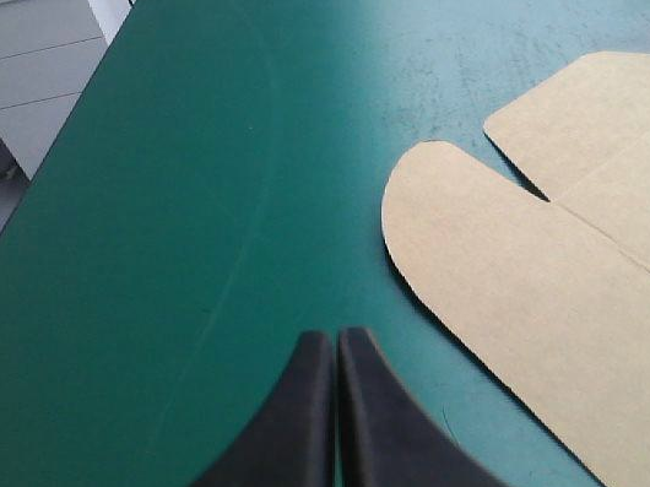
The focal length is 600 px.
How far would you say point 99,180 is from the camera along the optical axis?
458 mm

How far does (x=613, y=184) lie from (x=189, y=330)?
257mm

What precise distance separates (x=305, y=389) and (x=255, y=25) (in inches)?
21.81

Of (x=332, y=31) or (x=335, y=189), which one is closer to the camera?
(x=335, y=189)

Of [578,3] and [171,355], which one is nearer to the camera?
[171,355]

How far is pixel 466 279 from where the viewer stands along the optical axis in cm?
32.6

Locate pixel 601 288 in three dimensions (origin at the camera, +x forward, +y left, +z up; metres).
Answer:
(0.308, -0.139, -0.023)

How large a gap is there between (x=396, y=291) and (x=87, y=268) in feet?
0.662

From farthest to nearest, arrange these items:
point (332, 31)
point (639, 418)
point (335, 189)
1. point (332, 31)
2. point (335, 189)
3. point (639, 418)

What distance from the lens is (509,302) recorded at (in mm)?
311

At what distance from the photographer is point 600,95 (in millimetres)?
410

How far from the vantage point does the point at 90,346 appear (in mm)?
349

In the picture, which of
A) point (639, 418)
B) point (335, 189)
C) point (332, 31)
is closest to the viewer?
point (639, 418)

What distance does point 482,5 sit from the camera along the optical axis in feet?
1.723

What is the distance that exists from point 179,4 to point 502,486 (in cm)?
68.5

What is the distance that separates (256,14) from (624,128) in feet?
1.237

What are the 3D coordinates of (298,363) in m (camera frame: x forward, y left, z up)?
(0.101, 0.004, -0.020)

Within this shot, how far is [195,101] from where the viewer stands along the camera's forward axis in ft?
1.680

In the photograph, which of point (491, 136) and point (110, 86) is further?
point (110, 86)

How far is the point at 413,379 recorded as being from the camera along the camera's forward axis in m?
0.295

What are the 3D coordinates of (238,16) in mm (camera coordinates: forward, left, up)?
(611, 88, 232)

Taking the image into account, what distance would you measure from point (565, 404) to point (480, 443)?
0.042 meters

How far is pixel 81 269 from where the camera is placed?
395 mm
